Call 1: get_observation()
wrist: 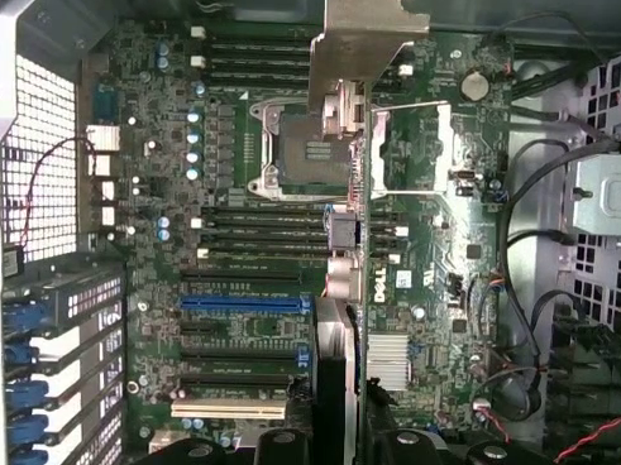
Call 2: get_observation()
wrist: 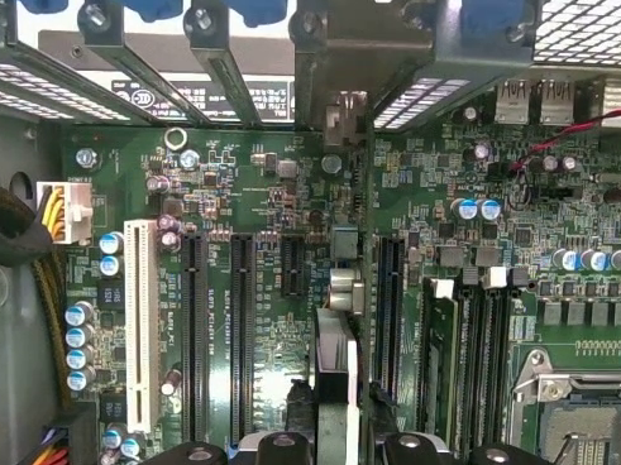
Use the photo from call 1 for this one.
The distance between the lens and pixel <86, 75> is 34.4 cm.
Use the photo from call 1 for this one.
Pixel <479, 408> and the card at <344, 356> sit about 29.7 cm from each other.
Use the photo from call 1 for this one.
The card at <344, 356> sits 13.3 cm from the camera.
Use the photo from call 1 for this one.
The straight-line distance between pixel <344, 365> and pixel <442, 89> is 29.2 cm.
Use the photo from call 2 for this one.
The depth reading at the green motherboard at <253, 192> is 20.8 cm.
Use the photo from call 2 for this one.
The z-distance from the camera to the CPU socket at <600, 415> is 21.7 cm.
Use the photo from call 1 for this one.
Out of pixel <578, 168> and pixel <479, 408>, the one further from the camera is pixel <479, 408>.
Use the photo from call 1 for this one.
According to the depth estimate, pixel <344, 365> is 13.1 cm from the camera.
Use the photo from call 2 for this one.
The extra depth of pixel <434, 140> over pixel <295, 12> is 11.2 cm.
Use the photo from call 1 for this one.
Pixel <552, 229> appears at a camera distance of 39.4 cm.
